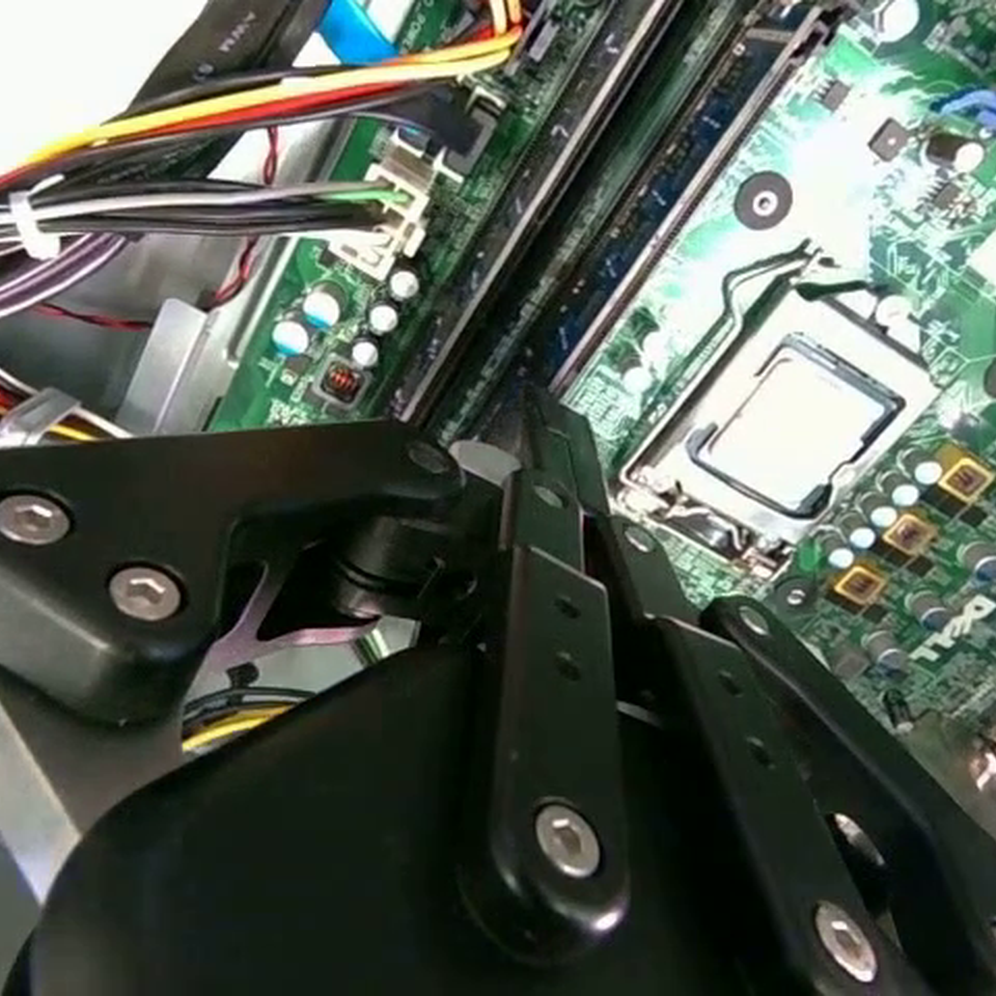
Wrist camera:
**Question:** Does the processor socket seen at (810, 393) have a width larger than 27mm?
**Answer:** Yes.

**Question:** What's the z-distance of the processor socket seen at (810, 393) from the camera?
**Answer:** 187mm.

